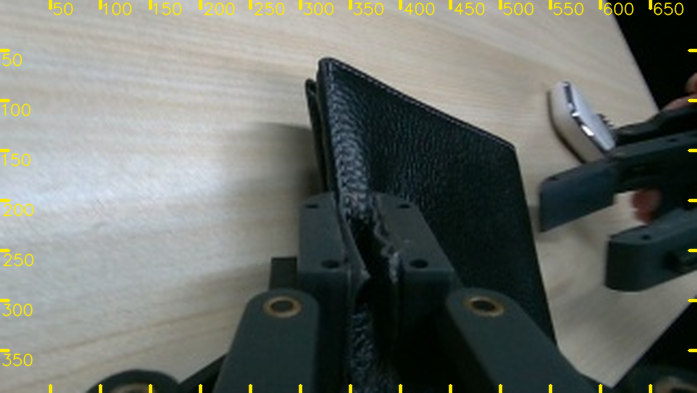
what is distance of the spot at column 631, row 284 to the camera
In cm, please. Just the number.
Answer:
17.4
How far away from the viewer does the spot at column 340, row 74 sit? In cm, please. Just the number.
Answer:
11.5
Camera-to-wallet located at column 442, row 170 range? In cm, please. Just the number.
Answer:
15.3
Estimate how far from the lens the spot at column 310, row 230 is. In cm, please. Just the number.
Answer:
8.7
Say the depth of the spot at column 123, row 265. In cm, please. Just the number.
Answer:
9.3
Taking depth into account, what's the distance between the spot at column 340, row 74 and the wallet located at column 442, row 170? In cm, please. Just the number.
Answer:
5.4
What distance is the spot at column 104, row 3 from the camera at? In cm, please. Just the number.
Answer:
11.1
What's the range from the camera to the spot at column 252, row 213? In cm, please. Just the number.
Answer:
12.0
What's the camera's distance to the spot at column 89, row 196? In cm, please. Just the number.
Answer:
9.3
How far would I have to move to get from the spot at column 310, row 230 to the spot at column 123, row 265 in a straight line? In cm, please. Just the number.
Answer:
4.0
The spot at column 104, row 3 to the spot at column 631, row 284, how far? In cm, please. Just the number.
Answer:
19.1
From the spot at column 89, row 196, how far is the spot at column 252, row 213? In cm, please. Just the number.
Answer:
4.0
